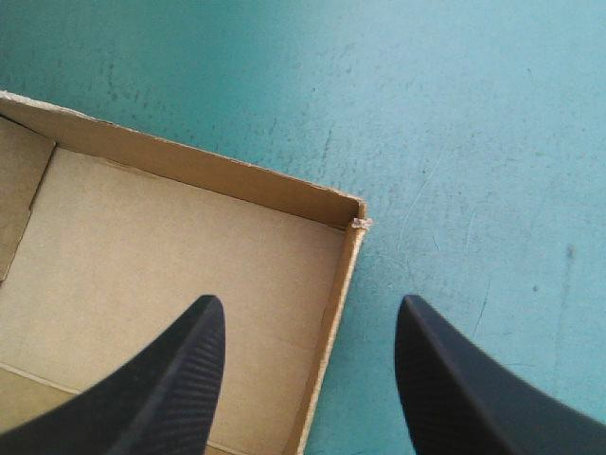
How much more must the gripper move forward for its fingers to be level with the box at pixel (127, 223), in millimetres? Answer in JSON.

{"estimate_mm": 245}

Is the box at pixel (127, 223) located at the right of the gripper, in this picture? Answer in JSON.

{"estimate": false}

